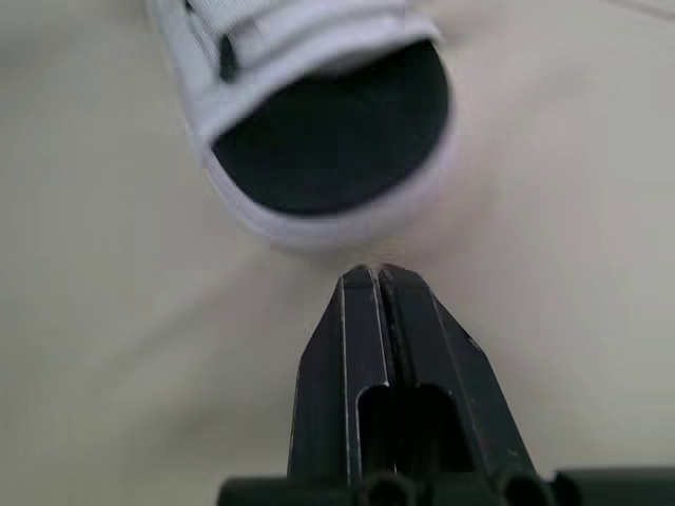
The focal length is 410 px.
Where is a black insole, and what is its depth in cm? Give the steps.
Position in the image: (331, 141)
Edges: (232, 178), (449, 97)
Apparent span = √((449 − 232)² + (178 − 97)²) = 232 px
Actual span ≈ 6.9 cm
Depth = focal length × actual span ÷ apparent span = 410 × 6.9 ÷ 232 = 12.2 cm
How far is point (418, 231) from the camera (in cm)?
13.3
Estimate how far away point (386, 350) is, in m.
0.066
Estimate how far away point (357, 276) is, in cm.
9.1
